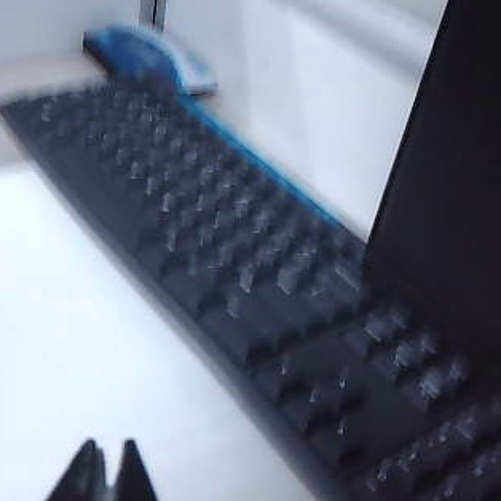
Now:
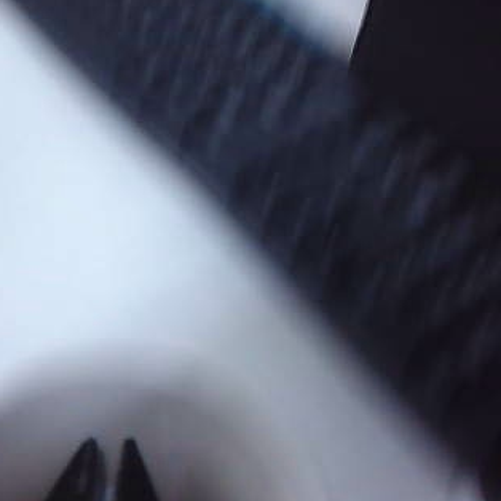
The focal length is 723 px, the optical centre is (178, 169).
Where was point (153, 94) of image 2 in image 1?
[171, 275]
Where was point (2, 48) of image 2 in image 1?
[27, 216]
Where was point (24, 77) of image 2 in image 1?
[45, 245]
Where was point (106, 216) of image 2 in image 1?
[114, 391]
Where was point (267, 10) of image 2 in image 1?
[278, 205]
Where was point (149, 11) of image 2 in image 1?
[169, 196]
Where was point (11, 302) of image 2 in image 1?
[14, 473]
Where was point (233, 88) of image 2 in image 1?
[246, 276]
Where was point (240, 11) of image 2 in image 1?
[253, 204]
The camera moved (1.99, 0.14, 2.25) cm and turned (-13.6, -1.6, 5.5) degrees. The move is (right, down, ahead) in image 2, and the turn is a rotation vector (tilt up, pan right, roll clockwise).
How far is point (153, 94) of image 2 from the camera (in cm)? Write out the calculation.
Match in image 1: (171, 275)
Lens distortion: small
Corrected for the turn = (171, 275) rotated by (13.6, 1.6, -5.5) degrees = (193, 102)
Shift in x = 193 − 153 = 40 px
Pixels from centre = 193 − 178 = 15 px
Depth = (focal length × move right − pixels from centre × move ahead) / shift = (723 × 1.99 − 15 × 2.25) / 40 = (1438.77 − 33.75) / 40 = 1405.02 / 40 = 35.1 cm
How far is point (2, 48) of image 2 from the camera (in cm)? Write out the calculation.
Match in image 1: (27, 216)
Lens distortion: small
Corrected for the turn = (27, 216) rotated by (13.6, 1.6, -5.5) degrees = (43, 57)
Shift in x = 43 − 2 = 41 px
Pixels from centre = 43 − 178 = -135 px
Depth = (focal length × move right − pixels from centre × move ahead) / shift = (723 × 1.99 − (-135) × 2.25) / 41 = (1438.77 − (-303.75)) / 41 = 1742.52 / 41 = 42.5 cm
